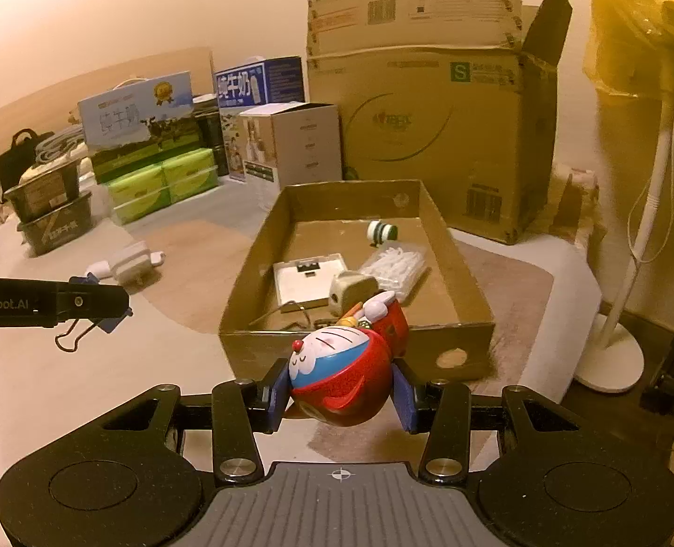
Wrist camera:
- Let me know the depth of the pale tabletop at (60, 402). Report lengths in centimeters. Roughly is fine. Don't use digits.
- Twenty-six centimetres
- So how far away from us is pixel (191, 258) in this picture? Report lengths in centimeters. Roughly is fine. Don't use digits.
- Fifty centimetres
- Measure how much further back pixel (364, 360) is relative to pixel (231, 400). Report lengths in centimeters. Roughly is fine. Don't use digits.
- Three centimetres
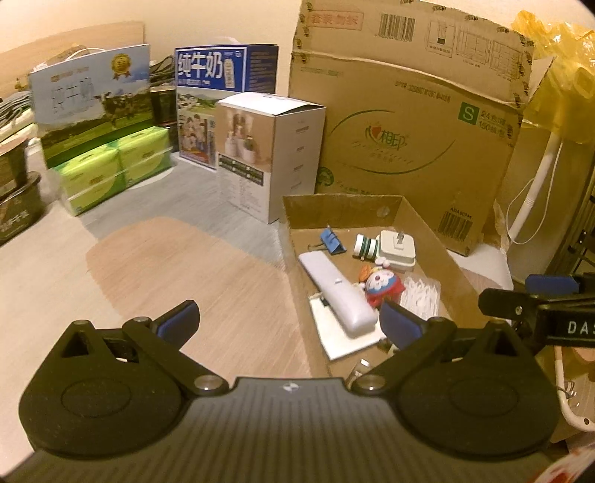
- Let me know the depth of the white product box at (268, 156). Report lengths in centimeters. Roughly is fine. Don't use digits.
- Thirty-nine centimetres
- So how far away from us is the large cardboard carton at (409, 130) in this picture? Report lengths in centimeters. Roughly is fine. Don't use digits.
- Thirty-eight centimetres
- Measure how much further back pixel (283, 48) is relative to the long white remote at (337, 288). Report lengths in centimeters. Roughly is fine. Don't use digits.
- Sixty-four centimetres
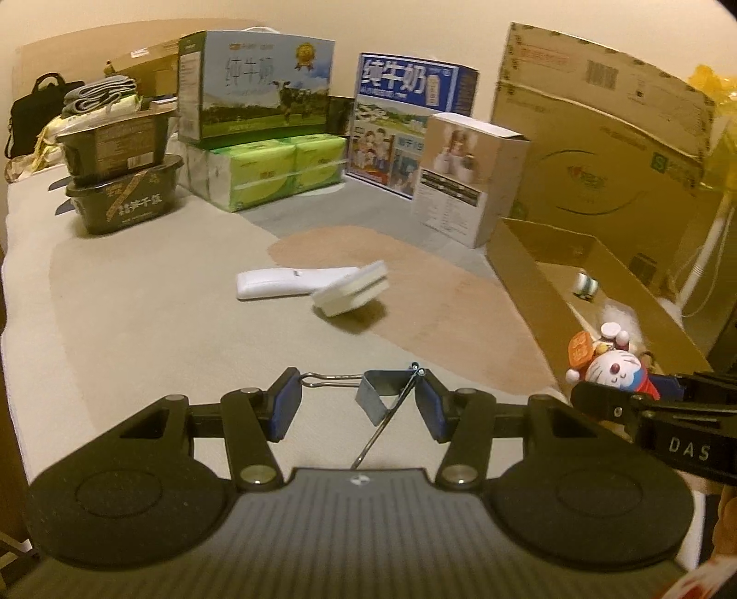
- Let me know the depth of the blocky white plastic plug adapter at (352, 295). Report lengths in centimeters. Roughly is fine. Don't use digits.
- Thirty centimetres
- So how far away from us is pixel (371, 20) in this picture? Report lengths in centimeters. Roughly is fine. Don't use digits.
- One hundred twelve centimetres
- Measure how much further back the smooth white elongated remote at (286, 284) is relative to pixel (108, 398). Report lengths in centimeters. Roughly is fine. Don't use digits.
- Fourteen centimetres
